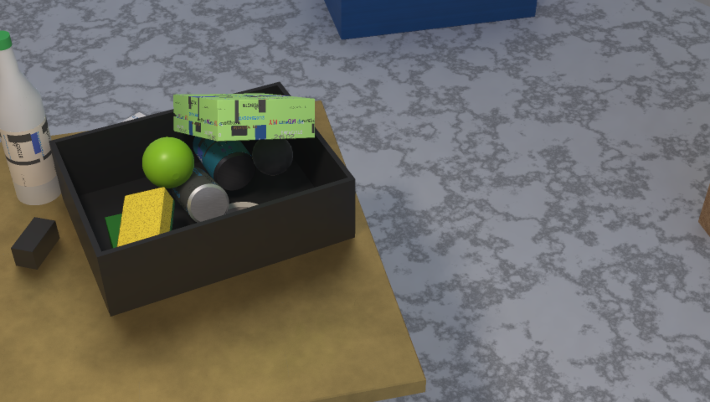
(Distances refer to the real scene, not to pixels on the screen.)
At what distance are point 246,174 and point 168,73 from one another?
1588 mm

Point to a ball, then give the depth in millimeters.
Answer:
(272, 156), 1568 millimeters

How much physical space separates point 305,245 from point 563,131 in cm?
152.4

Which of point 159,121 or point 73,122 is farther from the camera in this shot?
point 73,122

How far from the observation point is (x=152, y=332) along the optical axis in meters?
1.424

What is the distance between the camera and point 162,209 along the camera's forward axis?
1.469m

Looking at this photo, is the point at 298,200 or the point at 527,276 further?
the point at 527,276

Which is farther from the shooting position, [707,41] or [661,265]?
[707,41]

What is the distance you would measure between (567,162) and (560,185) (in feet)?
0.349

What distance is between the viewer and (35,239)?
4.981 ft

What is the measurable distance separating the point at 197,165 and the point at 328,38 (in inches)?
64.29

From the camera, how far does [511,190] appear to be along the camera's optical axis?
8.750ft

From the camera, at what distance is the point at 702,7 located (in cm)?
344.4

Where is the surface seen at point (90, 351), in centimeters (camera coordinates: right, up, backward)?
(-37.4, -21.3, -139.5)

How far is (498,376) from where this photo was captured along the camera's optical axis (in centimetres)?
217.3

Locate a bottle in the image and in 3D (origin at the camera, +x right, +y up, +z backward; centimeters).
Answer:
(25, 132), at (-51.8, 10.7, -154.7)

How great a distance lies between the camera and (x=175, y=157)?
4.955 ft

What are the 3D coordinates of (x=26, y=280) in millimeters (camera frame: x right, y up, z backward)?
(-502, -121, -1504)

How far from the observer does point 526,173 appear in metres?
2.723
